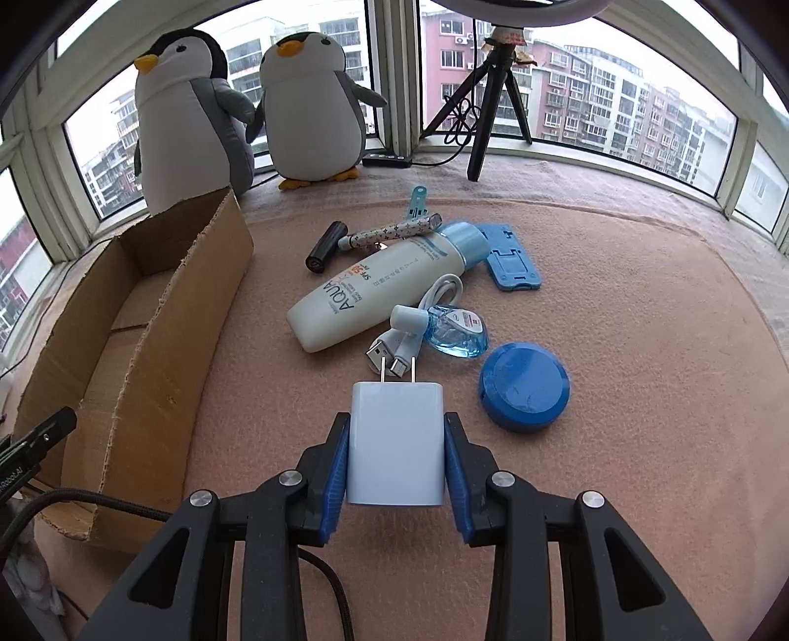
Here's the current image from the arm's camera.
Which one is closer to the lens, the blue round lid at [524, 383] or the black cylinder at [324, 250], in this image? The blue round lid.
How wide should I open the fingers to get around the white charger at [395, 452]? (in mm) 34 millimeters.
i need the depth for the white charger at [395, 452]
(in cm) 10.2 centimeters.
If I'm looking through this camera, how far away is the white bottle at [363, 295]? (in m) 0.174 meters.
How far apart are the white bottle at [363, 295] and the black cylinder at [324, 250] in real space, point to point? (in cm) 7.4 centimeters.
